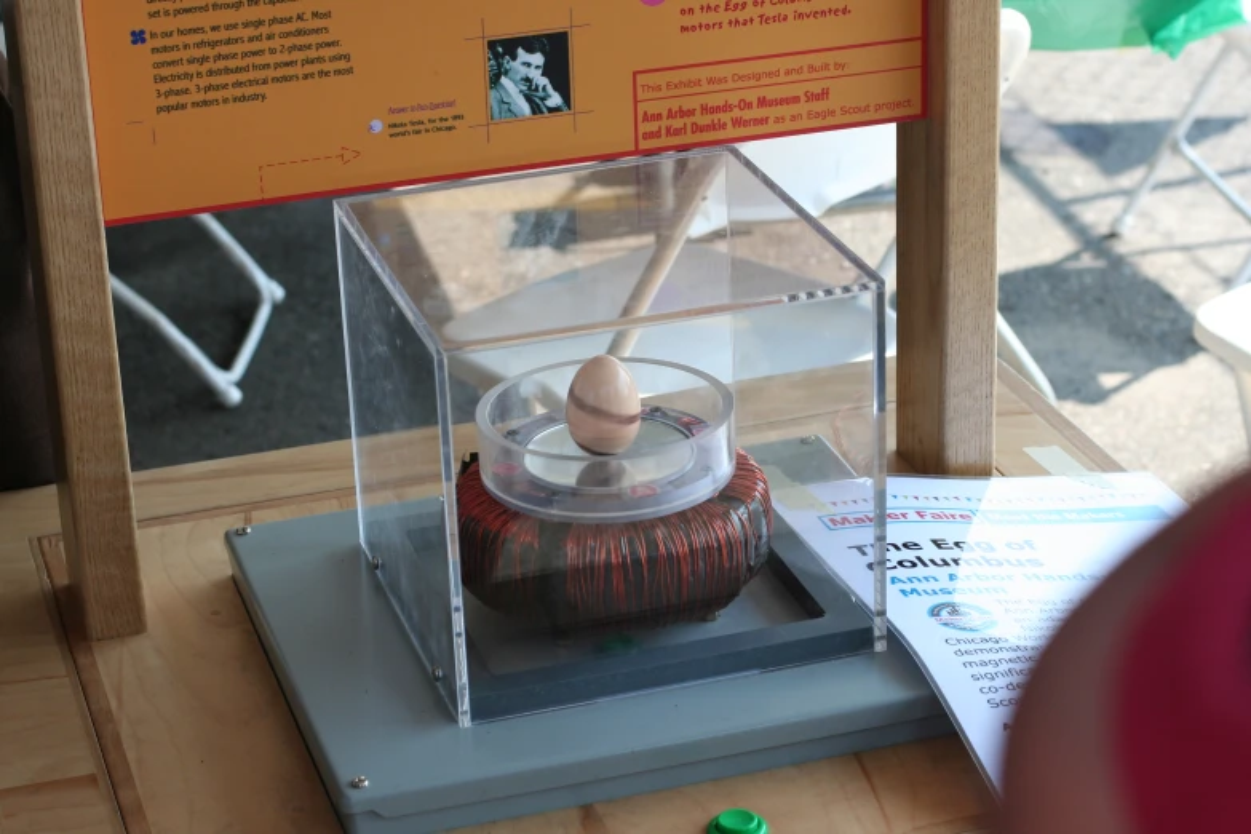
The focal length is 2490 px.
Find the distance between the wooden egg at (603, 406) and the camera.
143.1 centimeters
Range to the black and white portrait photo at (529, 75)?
159.3 centimeters
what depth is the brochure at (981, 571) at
158.5 centimeters
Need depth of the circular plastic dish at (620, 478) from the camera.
145.8 centimeters
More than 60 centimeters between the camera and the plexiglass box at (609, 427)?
Yes
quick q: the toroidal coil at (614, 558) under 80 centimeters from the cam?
No
